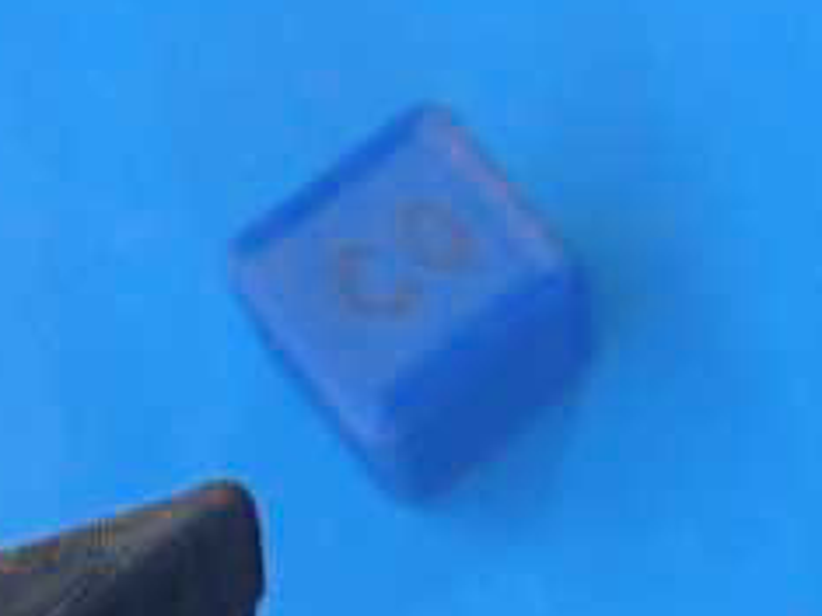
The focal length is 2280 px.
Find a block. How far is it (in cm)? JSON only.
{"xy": [407, 292], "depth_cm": 33.6}
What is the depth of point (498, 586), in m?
0.36
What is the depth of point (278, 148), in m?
0.38
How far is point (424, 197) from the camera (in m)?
0.34
